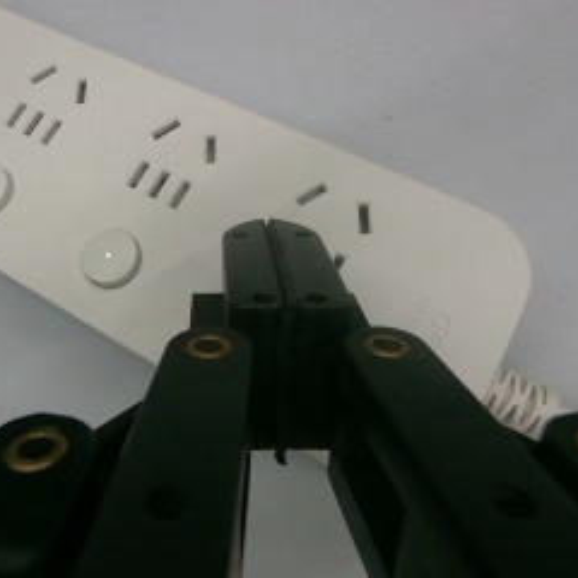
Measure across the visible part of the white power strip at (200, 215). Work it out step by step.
True span ≈ 6.7 cm
Opposite edges: (142, 358), (244, 111)
Span in pixels = √((244 - 142)² + (358 - 111)²) = 267 px
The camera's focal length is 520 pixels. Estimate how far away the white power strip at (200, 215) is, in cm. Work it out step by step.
Distance = focal length · true span / span in pixels = 520 · 6.7 / 267 = 13.0 cm
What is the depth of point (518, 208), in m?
0.15
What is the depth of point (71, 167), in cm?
13.6
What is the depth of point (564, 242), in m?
0.14
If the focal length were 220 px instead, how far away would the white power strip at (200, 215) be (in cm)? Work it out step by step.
Distance = focal length · true span / span in pixels = 220 · 6.7 / 267 = 5.5 cm
